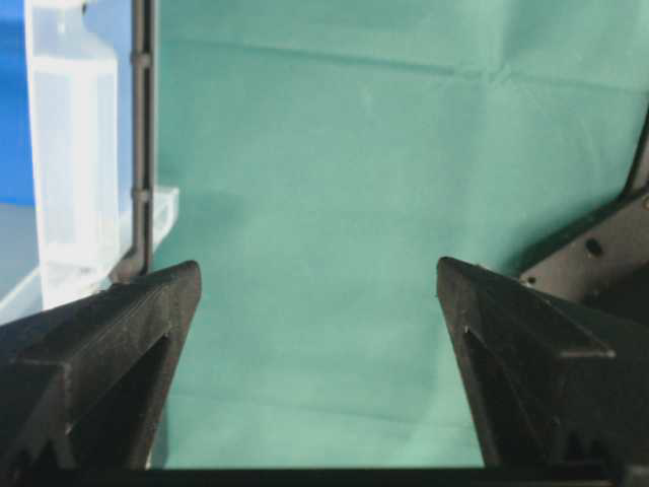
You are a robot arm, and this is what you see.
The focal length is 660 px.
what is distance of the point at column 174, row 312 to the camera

143mm

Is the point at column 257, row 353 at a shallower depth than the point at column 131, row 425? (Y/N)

N

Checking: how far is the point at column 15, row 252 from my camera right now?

342mm

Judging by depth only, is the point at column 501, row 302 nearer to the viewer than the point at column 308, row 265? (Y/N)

Y

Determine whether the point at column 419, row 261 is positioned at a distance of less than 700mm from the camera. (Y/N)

Y

